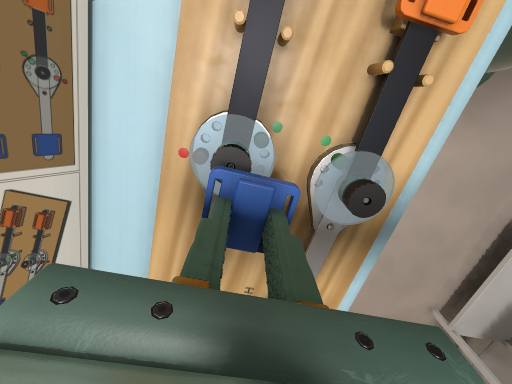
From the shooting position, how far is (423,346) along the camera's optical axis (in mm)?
62

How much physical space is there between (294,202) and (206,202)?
56mm

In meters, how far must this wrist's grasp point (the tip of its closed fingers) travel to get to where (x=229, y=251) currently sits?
0.103

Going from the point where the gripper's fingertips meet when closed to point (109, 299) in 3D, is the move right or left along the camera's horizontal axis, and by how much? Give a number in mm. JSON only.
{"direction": "left", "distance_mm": 27}

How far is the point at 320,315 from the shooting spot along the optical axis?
63 millimetres

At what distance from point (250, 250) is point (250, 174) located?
2.03 inches

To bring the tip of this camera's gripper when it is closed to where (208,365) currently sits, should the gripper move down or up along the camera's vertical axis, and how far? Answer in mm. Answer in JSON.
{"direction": "down", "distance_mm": 18}

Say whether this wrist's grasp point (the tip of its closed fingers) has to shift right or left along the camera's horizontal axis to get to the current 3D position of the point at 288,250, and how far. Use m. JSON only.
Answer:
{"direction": "right", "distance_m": 0.021}

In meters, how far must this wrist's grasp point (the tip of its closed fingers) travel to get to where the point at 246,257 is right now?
0.107

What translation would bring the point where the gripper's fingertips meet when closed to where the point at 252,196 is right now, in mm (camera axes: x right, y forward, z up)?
(3, -11, 13)

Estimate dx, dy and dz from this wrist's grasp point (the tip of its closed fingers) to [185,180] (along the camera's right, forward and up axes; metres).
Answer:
(-0.058, 0.058, 0.026)

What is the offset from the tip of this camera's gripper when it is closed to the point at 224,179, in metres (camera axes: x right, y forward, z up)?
(-0.014, -0.010, 0.023)

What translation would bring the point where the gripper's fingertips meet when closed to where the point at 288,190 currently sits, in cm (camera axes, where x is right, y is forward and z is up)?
(2.6, -0.6, 1.7)

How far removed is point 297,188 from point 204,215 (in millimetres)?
62

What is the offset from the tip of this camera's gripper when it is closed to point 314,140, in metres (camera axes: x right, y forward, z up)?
(0.055, 0.048, 0.060)

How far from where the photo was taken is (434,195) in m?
1.110

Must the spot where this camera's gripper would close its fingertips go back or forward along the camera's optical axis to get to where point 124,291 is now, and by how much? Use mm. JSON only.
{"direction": "back", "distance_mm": 97}

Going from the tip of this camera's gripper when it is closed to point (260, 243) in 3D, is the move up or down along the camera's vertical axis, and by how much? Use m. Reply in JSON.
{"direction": "down", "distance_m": 0.020}

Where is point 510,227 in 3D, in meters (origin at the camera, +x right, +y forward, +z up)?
(1.300, 1.195, -0.181)

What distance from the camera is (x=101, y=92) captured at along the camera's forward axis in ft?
0.640
